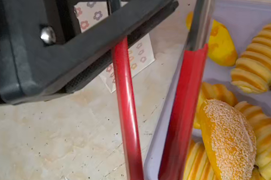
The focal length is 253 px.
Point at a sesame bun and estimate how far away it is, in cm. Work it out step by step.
Location: (228, 143)
Opposite edges: (205, 148), (254, 136)
Apparent size = √((254 − 205)² + (148 − 136)²) = 50 px
Actual size ≈ 6.5 cm
Depth = focal length × actual size / apparent size = 253 × 6.5 / 50 = 32.9 cm
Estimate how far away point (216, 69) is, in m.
0.47
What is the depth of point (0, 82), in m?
0.10
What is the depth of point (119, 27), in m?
0.11
